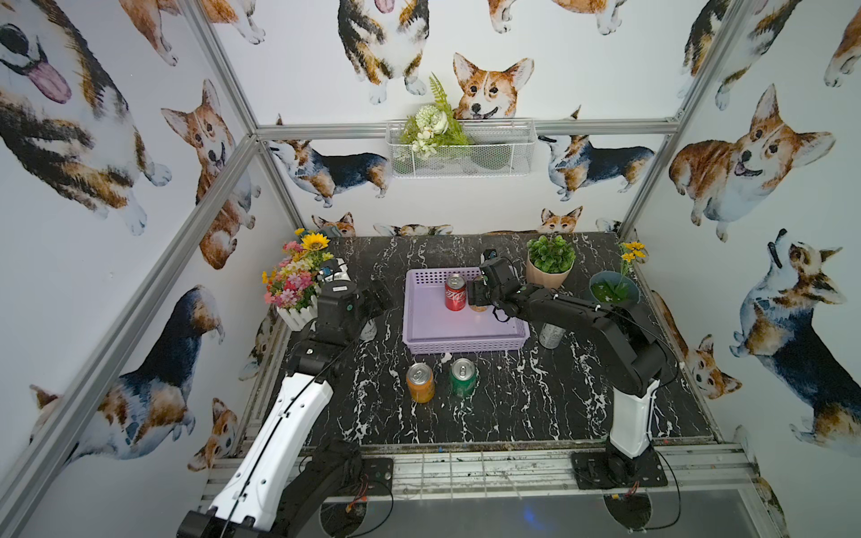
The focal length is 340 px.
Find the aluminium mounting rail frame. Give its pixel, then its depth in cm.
(720, 470), 76.9 cm
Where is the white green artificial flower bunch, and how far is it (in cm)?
(422, 141), 81.1 cm
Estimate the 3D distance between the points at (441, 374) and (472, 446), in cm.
19.1
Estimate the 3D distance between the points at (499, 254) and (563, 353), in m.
0.404
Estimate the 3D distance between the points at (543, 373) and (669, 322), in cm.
47.0
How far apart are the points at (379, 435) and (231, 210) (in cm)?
67.0
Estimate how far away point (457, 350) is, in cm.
93.5
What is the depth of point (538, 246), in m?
0.998
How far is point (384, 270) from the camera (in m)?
1.147
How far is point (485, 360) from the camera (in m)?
0.934
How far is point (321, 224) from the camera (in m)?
1.230
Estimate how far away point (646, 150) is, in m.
1.031
